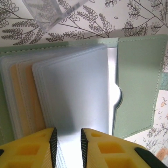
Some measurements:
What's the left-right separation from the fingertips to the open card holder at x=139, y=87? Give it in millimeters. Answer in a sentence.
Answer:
The left-right offset of the open card holder at x=139, y=87 with respect to the end effector is 77 millimeters to the right.
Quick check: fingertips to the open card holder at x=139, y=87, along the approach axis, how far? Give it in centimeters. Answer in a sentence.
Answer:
Along where the gripper points, the separation between its tips and the open card holder at x=139, y=87 is 6.3 centimeters.
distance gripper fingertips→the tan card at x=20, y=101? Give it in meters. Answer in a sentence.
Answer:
The gap between the jaw tips and the tan card at x=20, y=101 is about 0.040 meters.
